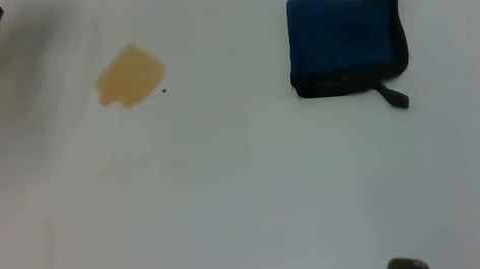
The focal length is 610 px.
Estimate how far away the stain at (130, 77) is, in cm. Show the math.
Real span ≈ 6.5 cm
Edges: (108, 104), (150, 55)
Apparent span = √((150 − 108)² + (104 − 55)²) = 65 px
Distance = focal length × real span / apparent span = 610 × 6.5 / 65 = 61.0 cm
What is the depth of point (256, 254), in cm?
49.3
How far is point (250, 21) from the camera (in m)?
0.624
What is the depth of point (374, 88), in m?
0.561
